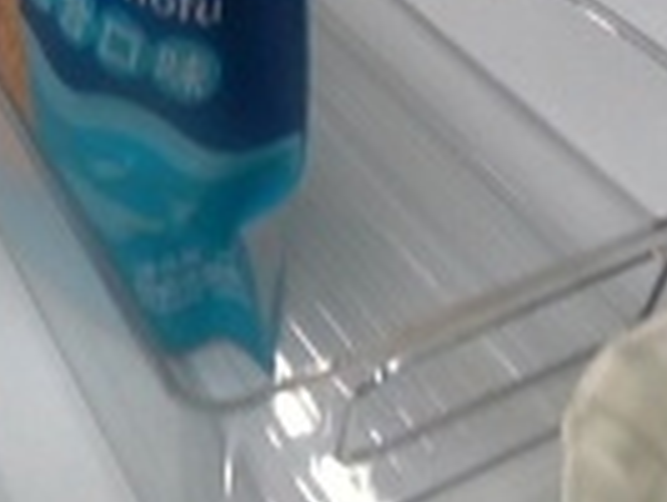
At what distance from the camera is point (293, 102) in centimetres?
22.8

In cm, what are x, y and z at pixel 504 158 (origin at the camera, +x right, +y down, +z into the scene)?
(5.5, -3.1, 37.3)

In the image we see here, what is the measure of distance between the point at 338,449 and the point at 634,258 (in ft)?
0.29

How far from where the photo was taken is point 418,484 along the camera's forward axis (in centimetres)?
27.8

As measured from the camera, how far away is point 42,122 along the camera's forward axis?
0.835 ft

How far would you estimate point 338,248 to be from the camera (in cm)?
33.7

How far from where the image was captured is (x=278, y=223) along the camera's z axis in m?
0.25

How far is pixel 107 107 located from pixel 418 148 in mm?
158

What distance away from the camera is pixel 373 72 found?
1.310 ft

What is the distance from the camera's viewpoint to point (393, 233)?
34.3 centimetres

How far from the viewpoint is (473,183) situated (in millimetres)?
362

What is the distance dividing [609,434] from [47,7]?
0.15 meters

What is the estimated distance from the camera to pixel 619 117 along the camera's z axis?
0.39 metres

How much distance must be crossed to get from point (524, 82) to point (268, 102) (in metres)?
0.20

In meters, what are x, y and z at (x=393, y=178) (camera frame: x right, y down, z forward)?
(0.018, -0.024, 0.360)

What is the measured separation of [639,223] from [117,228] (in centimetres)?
17.7

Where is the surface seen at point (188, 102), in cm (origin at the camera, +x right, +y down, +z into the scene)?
(-3.0, -3.1, 22.3)
